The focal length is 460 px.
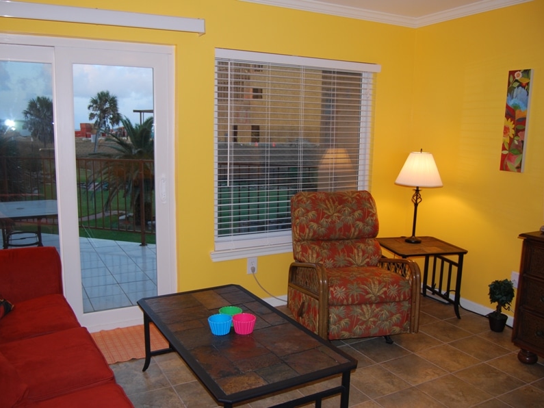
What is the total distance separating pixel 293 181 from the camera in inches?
161

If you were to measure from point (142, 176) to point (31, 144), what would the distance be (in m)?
0.78

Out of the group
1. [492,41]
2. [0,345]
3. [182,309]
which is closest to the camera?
[0,345]

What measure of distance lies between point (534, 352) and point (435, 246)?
44.3 inches

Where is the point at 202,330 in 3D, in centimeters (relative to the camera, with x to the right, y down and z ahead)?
(-36, 65, 237)

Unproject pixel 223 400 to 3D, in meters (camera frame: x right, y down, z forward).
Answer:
(-0.19, 0.77, 1.80)

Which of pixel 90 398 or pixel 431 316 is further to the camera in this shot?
pixel 431 316

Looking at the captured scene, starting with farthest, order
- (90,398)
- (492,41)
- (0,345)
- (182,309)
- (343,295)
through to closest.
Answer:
1. (492,41)
2. (343,295)
3. (182,309)
4. (0,345)
5. (90,398)

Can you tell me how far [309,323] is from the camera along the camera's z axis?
3282 millimetres

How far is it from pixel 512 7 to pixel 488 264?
2020 millimetres

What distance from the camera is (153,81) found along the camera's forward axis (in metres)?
3.39

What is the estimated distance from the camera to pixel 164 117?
3451 mm

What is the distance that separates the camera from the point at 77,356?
212 centimetres

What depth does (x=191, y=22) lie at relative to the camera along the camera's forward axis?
10.7ft

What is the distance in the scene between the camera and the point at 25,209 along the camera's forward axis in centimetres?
314

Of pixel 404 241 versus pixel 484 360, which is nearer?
pixel 484 360

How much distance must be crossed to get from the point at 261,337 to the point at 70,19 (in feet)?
7.57

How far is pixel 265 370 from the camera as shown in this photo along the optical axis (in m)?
2.02

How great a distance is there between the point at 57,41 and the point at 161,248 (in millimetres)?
1628

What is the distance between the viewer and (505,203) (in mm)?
3720

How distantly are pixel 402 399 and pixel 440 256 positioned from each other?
1.70 m

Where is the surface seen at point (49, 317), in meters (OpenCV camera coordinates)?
(-1.22, 0.62, 2.49)

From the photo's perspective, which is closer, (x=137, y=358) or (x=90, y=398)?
(x=90, y=398)
